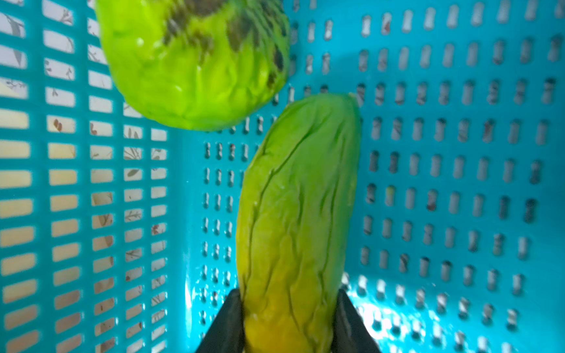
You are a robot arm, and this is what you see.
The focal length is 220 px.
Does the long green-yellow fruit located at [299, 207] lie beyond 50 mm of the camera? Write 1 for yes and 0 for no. 1
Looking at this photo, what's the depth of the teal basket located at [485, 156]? Around 9.3 cm.
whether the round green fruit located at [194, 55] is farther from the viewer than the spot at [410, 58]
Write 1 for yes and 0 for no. 0
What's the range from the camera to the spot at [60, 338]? Around 10.3 cm.
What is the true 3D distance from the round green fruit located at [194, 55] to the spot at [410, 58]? Around 9.4 cm.
